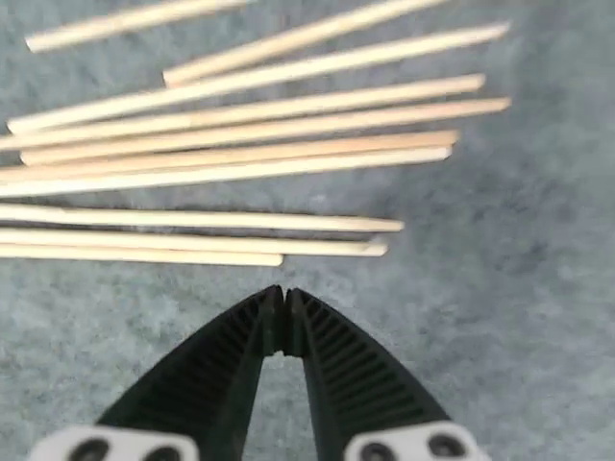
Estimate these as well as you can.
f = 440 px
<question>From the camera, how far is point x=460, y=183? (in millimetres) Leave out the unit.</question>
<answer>204</answer>
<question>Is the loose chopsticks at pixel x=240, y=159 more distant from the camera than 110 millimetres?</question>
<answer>yes</answer>
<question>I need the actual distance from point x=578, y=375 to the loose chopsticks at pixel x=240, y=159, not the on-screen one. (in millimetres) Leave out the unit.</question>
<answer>208</answer>
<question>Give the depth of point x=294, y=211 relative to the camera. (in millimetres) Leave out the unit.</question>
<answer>198</answer>
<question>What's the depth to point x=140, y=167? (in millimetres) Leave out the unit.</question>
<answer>185</answer>
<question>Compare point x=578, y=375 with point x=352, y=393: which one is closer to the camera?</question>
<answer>point x=352, y=393</answer>
